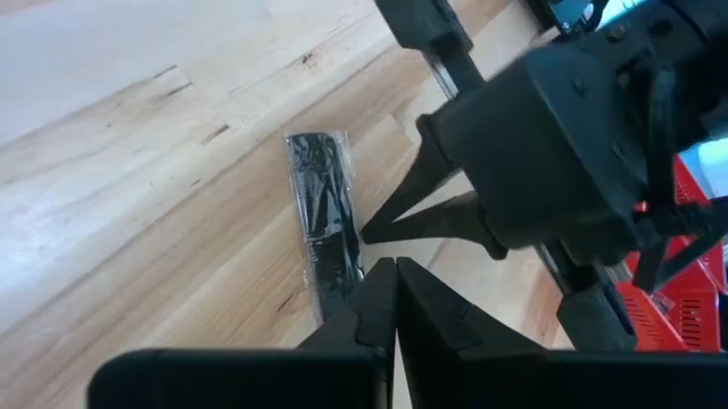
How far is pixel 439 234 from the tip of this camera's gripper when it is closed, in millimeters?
75

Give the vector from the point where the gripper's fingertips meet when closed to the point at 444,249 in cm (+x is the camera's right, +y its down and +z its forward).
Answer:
(4.3, 0.9, 14.1)

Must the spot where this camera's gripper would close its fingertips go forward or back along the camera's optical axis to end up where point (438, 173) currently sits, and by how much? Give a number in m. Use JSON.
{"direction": "forward", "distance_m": 0.058}

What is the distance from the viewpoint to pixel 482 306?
258 mm

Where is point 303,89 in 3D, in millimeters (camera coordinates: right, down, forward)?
(-38, -71, 219)

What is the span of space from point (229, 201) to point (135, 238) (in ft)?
0.14

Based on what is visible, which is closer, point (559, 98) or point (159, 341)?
point (559, 98)

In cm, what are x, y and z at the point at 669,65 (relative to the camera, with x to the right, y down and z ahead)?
(9.8, -4.6, 11.8)

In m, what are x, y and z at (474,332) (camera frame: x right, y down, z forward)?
(0.018, 0.021, 0.062)

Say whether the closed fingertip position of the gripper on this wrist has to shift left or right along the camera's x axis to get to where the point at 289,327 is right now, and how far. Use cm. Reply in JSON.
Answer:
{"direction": "left", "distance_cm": 4.8}

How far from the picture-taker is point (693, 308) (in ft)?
1.19

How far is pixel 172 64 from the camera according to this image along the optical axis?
0.588 feet

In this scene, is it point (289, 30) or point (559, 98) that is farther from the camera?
point (289, 30)

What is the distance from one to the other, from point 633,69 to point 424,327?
4.53 inches

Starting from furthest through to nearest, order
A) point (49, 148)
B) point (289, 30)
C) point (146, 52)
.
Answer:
point (289, 30)
point (146, 52)
point (49, 148)

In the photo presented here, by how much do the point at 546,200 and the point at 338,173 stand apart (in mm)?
138

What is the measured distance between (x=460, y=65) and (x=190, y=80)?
13.1cm

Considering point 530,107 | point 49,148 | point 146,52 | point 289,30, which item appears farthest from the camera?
point 289,30

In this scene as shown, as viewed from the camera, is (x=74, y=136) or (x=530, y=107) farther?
(x=74, y=136)

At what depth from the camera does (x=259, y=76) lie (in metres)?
0.20

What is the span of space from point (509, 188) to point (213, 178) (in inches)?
5.37

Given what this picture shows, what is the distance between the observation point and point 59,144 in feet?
0.48

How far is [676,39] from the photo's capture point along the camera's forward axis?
4.63 inches

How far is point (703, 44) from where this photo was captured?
0.11 meters

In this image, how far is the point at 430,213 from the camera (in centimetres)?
17.8

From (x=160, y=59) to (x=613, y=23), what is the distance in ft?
0.63

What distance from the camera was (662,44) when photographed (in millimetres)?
119
